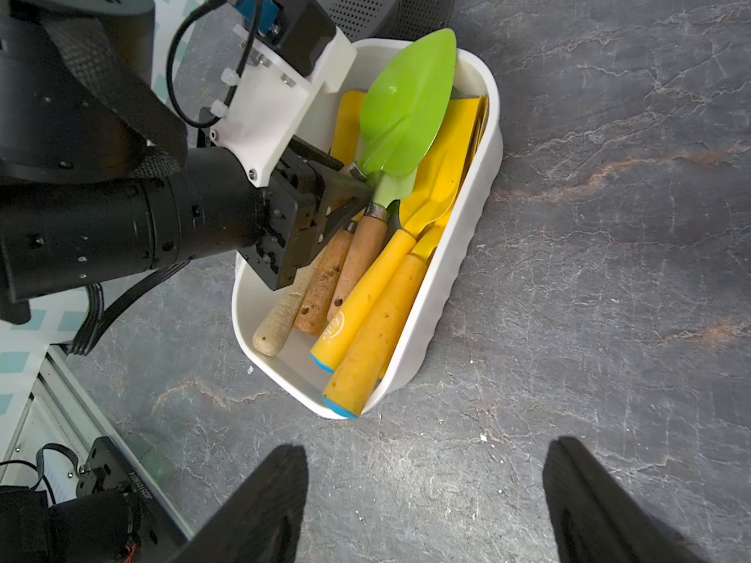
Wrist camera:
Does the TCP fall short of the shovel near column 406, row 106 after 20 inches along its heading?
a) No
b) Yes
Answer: a)
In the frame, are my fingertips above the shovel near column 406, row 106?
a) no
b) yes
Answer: a)
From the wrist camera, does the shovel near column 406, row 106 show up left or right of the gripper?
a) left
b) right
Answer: a)
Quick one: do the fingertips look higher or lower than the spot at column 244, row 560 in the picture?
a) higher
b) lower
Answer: a)
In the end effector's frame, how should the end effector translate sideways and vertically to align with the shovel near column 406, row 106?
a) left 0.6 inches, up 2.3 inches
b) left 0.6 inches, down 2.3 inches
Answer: a)
